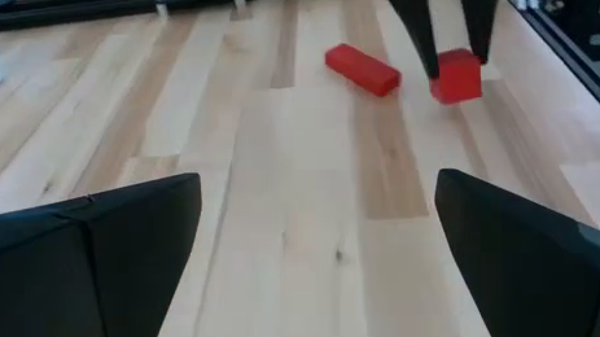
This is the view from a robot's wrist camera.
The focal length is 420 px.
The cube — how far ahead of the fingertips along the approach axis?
approx. 19.7 centimeters
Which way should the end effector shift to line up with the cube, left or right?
right
